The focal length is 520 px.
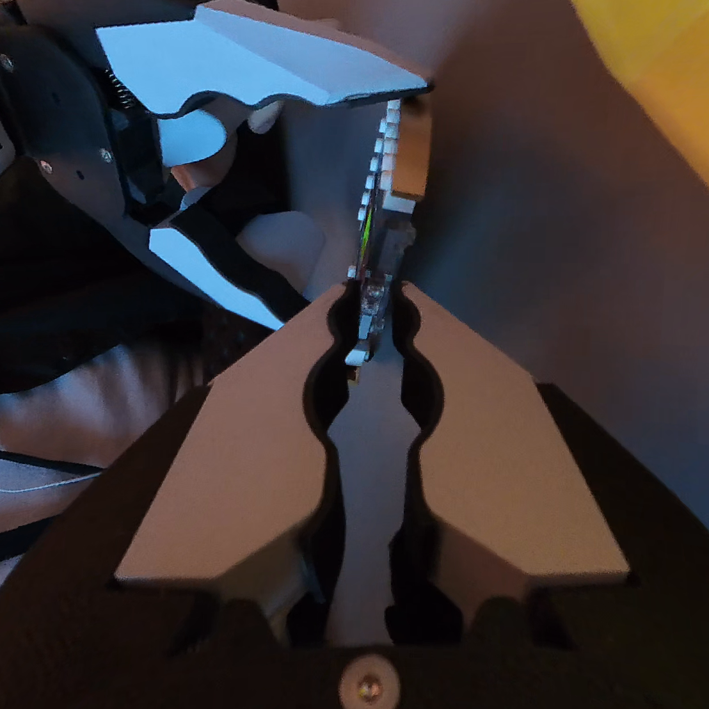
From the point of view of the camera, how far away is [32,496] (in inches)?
12.80

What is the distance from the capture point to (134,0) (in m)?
0.139

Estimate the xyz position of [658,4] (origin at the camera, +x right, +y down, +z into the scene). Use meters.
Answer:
(0.043, -0.049, 0.068)

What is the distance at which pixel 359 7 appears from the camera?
10.22 inches

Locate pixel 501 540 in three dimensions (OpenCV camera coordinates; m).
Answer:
(0.020, 0.024, 0.069)

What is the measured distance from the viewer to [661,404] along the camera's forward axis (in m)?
0.115

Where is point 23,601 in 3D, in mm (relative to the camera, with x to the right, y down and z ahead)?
(-39, 29, 65)

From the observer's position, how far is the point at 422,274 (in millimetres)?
193

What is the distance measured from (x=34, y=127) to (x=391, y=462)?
183 millimetres

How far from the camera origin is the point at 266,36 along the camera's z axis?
0.427 feet

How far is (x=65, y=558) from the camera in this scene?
7.0cm

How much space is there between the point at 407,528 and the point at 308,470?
0.057 ft

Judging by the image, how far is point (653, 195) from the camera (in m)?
0.122

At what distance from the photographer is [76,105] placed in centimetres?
17.4
